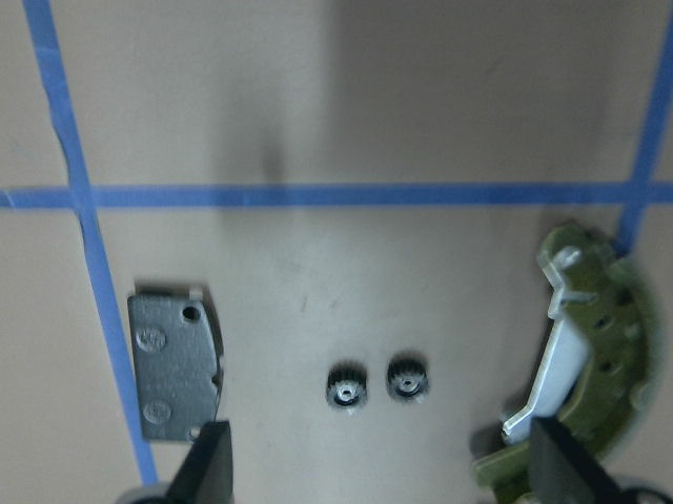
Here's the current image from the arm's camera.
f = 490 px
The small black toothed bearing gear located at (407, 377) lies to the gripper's right.
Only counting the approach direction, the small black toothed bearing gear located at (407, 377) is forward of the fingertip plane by 80 millimetres.
